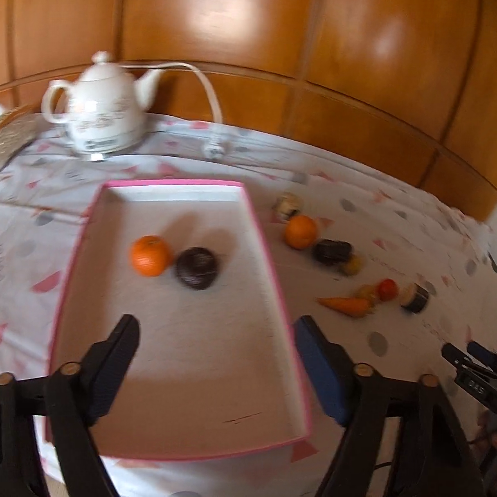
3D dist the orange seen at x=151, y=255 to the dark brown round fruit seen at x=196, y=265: 4.2 cm
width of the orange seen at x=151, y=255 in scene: 3.8 cm
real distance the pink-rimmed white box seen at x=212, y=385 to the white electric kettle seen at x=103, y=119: 41.3 cm
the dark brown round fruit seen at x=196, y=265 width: 4.0 cm
